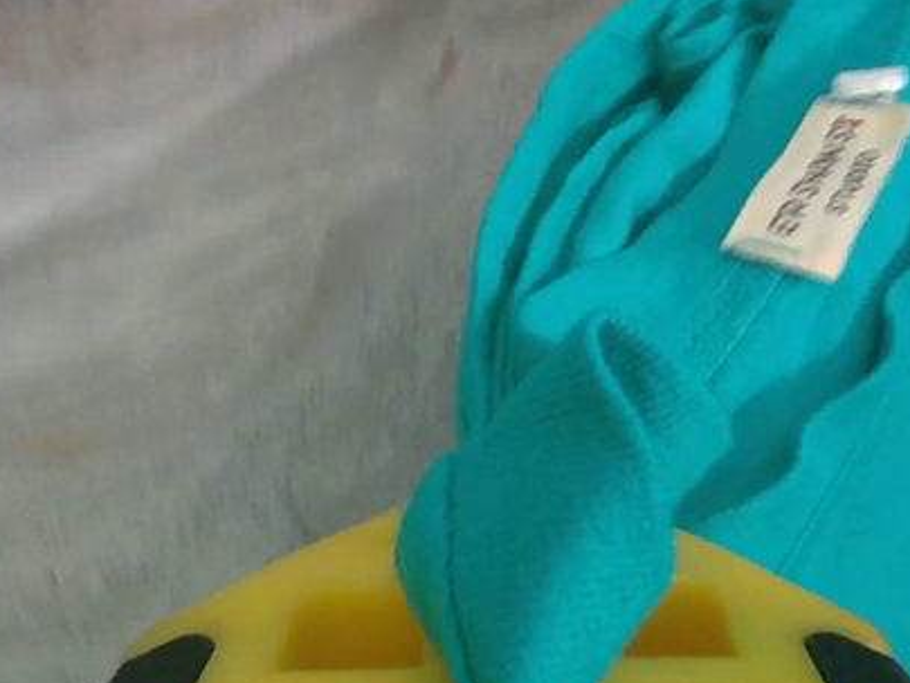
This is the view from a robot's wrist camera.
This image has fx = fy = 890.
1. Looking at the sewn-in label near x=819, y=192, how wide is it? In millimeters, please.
15 millimeters
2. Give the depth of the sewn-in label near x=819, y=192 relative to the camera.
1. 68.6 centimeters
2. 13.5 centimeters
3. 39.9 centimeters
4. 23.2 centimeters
2
